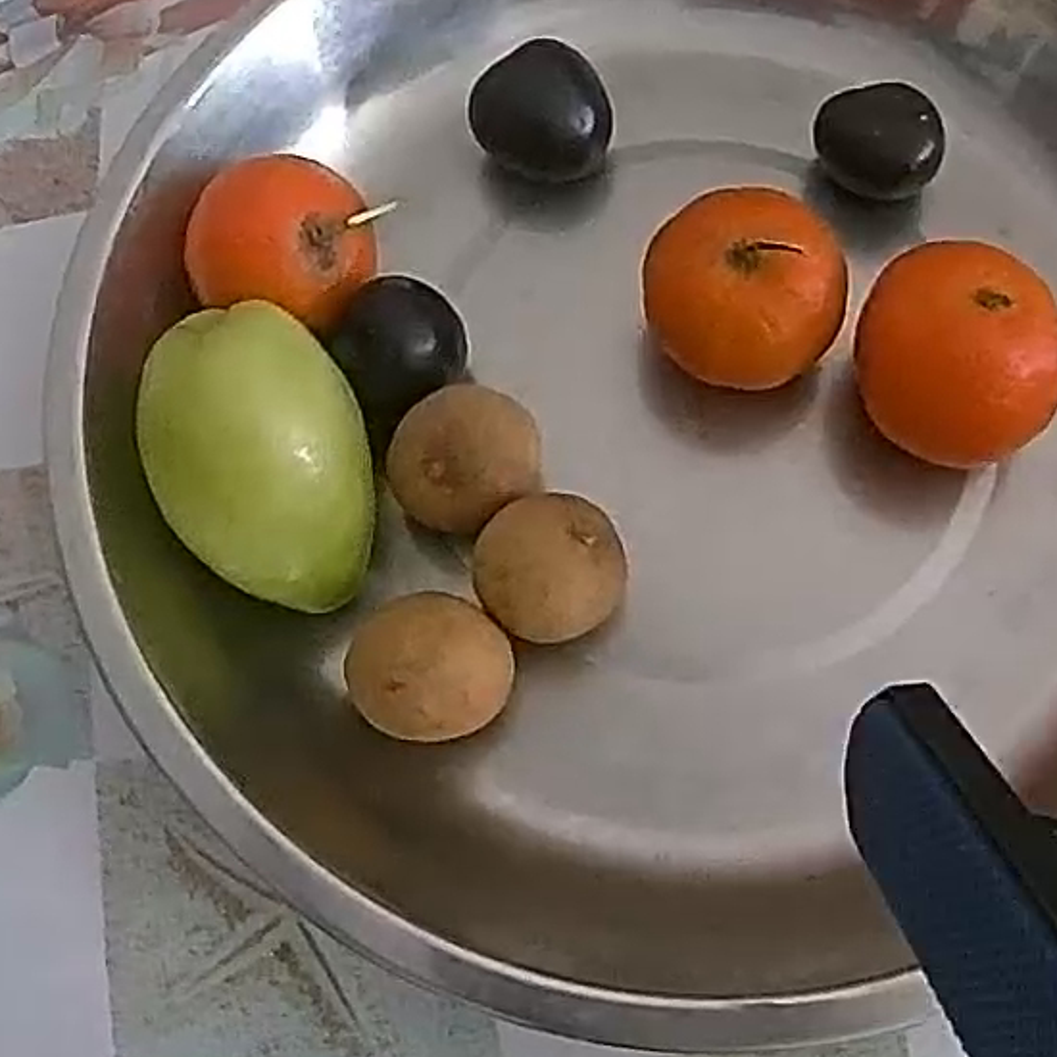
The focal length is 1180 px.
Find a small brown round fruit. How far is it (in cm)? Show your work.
Pixel: (419, 669)
Edges: (344, 666), (514, 666)
Size in the image = 514 - 344 = 170 px
True size: about 2.7 cm
Depth = focal length * true size / size in the image = 1180 * 2.7 / 170 = 18.7 cm
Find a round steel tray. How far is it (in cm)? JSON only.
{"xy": [633, 861], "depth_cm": 17.7}
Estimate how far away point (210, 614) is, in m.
0.20
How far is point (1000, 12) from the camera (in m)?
0.22
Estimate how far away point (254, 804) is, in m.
0.16
